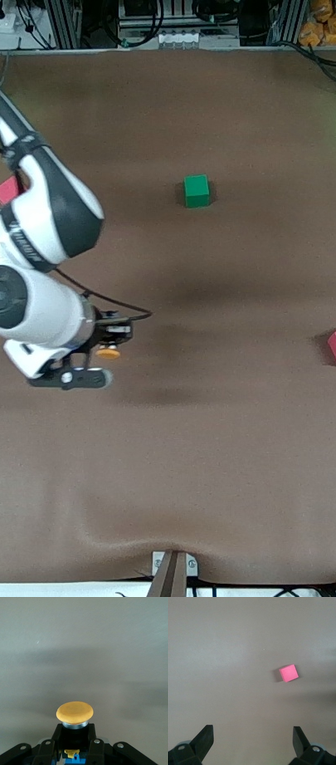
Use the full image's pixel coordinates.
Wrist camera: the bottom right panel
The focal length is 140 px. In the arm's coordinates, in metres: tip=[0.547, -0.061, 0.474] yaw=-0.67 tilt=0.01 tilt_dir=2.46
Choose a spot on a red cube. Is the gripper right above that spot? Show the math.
Red cube: at (288, 672)
Spot straight below the gripper: (260, 686)
Offset right in the picture ~ 0.121 m
Offset up in the picture ~ 0.064 m
Picture right, in the arm's axes = (cos(yaw), sin(yaw)) = (cos(-0.67), sin(-0.67)) = (0.784, -0.621)
Picture up, in the arm's axes = (-sin(yaw), cos(yaw)) = (0.621, 0.784)
Move = offset right * picture right + offset up * picture up = 0.121 * (0.784, -0.621) + 0.064 * (0.621, 0.784) = (0.135, -0.025) m
Goal = tip + move = (0.547, -0.061) + (0.135, -0.025) = (0.682, -0.086) m
Length of the move = sqrt(0.135**2 + (-0.025)**2) = 0.137 m
Lined up (within 0.02 m)? 0.137 >= 0.02, so no
